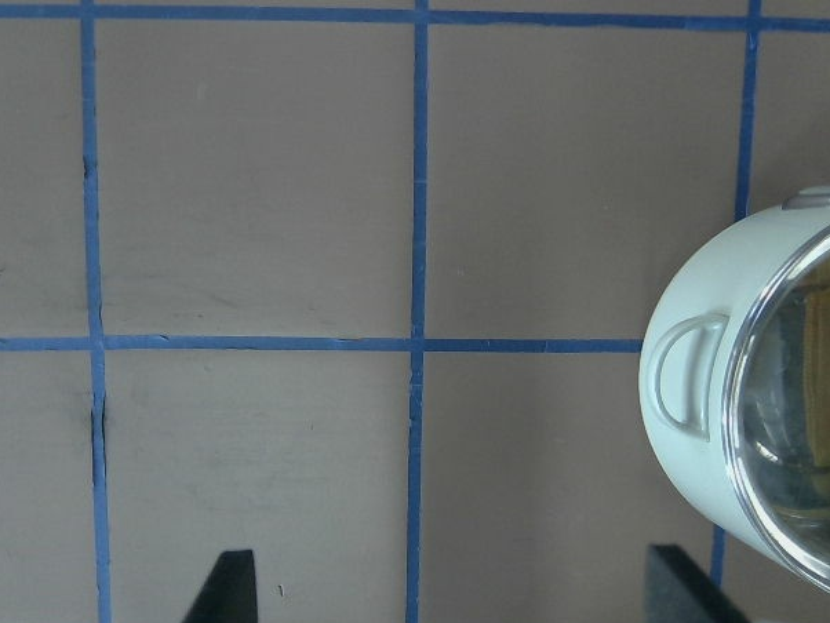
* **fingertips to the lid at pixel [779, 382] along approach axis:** 29.4 cm
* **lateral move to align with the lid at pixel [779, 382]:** Right 26.2 cm
